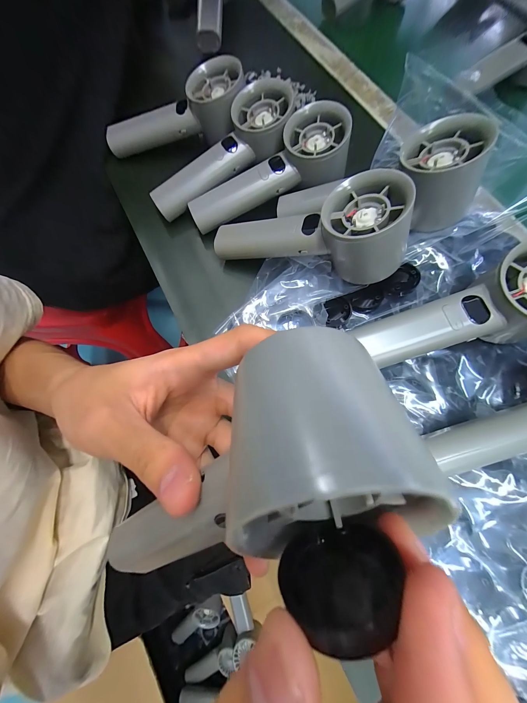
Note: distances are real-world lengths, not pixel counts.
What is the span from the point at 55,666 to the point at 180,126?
22.17 inches

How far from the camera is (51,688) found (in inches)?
9.88

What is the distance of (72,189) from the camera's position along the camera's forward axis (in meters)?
0.299

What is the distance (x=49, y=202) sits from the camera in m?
0.311

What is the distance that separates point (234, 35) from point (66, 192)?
1.332ft

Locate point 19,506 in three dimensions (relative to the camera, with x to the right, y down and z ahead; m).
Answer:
(-0.212, 0.134, 0.217)

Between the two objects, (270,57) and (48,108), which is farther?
(270,57)

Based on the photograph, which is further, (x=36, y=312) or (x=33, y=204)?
(x=33, y=204)

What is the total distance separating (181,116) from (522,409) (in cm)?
38.6

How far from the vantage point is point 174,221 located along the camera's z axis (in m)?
0.258

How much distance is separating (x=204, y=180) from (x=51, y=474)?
327 mm

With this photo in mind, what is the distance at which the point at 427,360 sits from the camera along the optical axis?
0.634ft

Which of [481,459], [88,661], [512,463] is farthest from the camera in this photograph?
[88,661]

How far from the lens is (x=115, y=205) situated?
31.6 cm

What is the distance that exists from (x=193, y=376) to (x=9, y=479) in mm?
218

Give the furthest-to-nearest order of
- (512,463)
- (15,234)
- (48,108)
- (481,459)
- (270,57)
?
(270,57), (15,234), (48,108), (512,463), (481,459)

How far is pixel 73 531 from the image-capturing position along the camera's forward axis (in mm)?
261

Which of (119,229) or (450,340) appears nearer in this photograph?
(450,340)

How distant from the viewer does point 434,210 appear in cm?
20.4

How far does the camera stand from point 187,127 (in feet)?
0.864

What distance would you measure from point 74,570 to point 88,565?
1.3 cm

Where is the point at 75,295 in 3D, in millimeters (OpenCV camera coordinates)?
(-306, -91, 408)

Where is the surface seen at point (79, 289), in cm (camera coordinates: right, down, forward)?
(-29.6, -10.0, 40.1)
